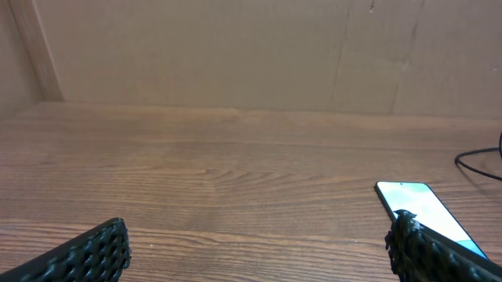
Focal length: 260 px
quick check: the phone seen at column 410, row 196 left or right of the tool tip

Right.

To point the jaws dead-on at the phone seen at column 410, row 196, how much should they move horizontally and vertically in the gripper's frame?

Right: 8.5 in, down: 5.8 in.

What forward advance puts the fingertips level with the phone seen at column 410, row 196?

~8.1 in.

